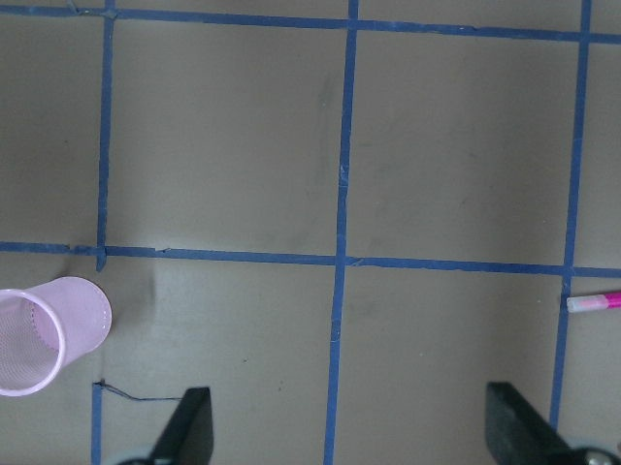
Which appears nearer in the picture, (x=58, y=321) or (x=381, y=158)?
(x=58, y=321)

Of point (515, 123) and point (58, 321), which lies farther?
point (515, 123)

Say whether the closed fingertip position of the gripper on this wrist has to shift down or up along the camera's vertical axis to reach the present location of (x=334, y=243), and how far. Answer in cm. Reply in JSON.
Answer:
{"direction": "up", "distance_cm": 4.6}

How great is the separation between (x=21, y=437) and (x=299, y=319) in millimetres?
320

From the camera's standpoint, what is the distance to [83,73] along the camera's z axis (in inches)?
17.79

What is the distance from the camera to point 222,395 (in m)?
0.474

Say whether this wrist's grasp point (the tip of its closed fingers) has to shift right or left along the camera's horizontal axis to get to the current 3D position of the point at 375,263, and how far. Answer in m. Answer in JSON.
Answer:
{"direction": "right", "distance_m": 0.053}

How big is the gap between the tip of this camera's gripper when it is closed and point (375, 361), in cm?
32.8

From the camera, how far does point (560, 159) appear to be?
0.463 metres

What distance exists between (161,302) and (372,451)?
10.73 inches

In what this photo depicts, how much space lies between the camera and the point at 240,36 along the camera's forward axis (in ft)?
1.482

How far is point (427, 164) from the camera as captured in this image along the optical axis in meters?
0.462

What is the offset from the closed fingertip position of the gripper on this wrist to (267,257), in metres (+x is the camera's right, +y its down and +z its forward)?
(-0.058, -0.032, 0.306)

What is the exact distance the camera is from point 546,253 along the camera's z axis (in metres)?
0.469

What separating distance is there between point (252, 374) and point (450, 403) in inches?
8.32

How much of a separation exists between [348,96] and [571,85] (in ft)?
0.750

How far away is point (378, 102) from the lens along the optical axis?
1.502ft

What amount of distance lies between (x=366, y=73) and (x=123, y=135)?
253mm

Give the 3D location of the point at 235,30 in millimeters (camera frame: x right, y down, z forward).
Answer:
(-77, -203, 452)

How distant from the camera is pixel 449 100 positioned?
45.9 cm

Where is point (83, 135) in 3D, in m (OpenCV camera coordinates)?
(-0.231, -0.099, 0.456)

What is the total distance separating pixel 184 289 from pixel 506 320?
1.103 feet

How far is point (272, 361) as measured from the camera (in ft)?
1.550

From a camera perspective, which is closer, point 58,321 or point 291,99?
point 58,321

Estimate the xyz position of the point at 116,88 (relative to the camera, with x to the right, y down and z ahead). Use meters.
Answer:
(-0.197, -0.145, 0.453)
